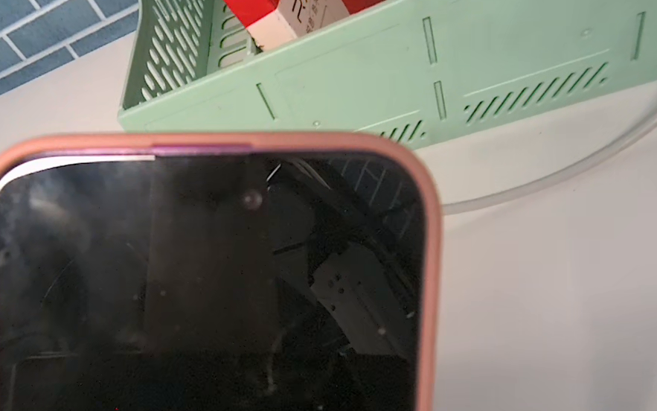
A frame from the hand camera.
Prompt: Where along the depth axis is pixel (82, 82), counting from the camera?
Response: 49.0 centimetres

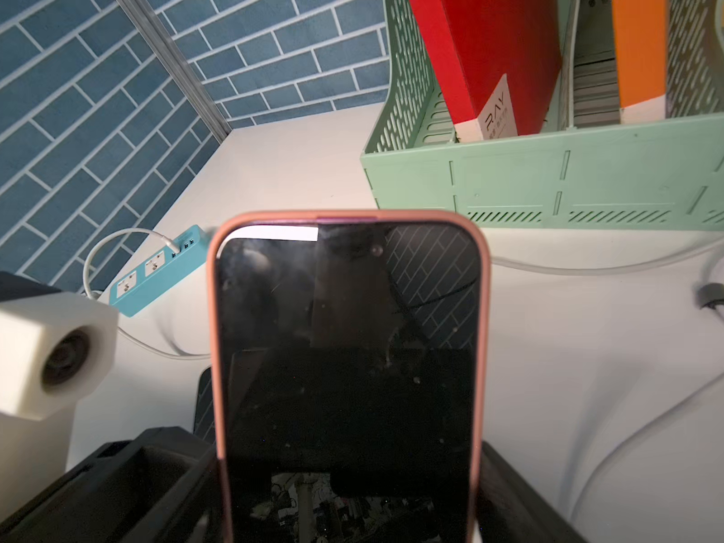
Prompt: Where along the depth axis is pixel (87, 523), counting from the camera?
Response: 8.6 centimetres

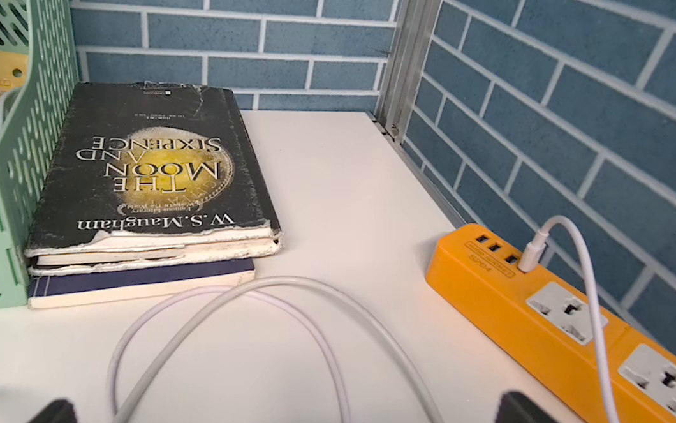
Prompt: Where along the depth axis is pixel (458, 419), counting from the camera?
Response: 25.3 centimetres

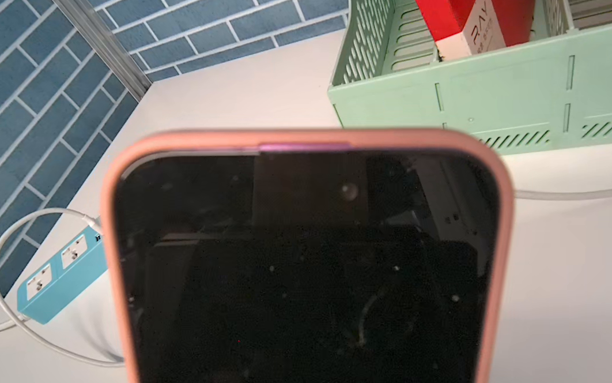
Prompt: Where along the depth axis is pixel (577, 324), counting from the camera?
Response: 22.6 centimetres

